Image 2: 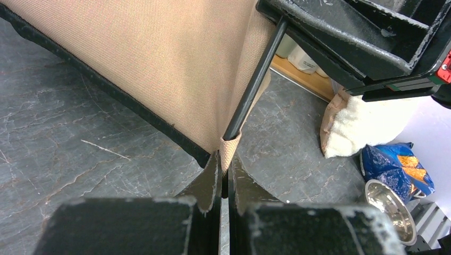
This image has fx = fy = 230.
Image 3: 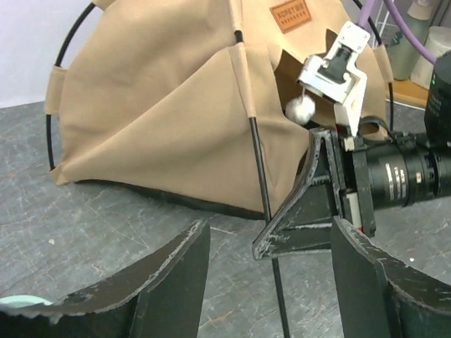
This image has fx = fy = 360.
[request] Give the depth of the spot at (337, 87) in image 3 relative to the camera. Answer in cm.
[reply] 26.9
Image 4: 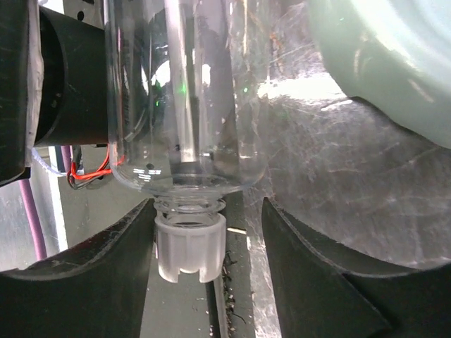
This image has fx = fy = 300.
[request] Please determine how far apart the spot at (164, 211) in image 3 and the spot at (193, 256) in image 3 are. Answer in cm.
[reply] 47.5
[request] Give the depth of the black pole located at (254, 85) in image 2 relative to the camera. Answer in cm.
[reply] 11.6
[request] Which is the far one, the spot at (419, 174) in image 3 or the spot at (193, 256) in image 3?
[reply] spot at (419, 174) in image 3
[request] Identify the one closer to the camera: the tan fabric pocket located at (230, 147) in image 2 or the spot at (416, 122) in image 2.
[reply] tan fabric pocket located at (230, 147) in image 2
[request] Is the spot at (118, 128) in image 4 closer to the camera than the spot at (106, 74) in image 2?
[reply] yes
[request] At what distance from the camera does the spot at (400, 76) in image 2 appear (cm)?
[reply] 11.0
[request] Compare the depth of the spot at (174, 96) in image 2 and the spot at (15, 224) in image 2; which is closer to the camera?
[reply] spot at (174, 96) in image 2
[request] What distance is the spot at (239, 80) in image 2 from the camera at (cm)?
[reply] 12.5
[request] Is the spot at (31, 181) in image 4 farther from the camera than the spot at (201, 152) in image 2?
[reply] yes
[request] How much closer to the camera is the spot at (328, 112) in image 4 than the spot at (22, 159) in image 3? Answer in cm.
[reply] 51.3
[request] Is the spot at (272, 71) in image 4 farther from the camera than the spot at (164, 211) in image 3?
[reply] no
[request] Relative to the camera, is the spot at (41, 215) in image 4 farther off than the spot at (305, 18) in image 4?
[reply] yes
